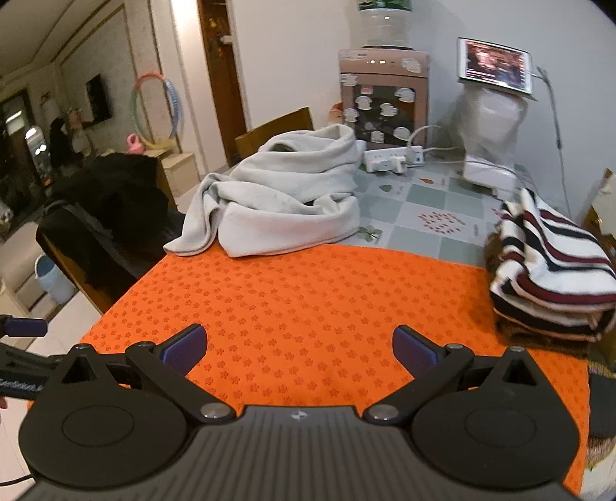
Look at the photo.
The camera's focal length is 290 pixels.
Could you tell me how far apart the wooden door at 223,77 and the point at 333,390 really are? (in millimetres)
3416
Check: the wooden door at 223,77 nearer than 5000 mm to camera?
yes
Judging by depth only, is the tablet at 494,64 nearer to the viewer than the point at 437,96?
yes
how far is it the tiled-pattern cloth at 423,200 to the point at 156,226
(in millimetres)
649
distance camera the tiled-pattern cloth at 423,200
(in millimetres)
625
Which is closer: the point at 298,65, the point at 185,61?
point at 298,65
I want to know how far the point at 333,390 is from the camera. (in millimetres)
317
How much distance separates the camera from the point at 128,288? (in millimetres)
695
